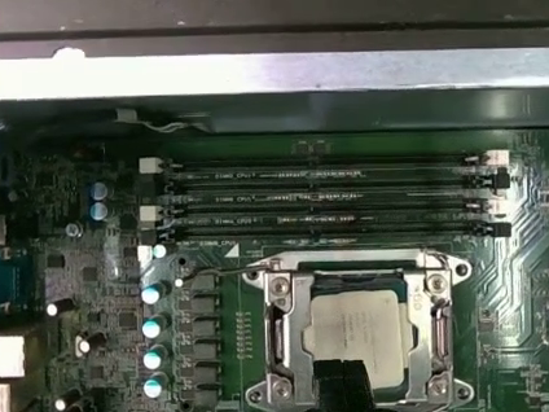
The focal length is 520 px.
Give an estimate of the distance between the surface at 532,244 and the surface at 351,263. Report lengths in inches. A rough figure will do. 3
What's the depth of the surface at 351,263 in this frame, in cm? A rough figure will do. 23
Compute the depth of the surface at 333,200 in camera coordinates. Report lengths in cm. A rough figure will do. 23
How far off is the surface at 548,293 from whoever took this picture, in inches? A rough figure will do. 9
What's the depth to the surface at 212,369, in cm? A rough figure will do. 23
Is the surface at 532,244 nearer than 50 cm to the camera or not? Yes
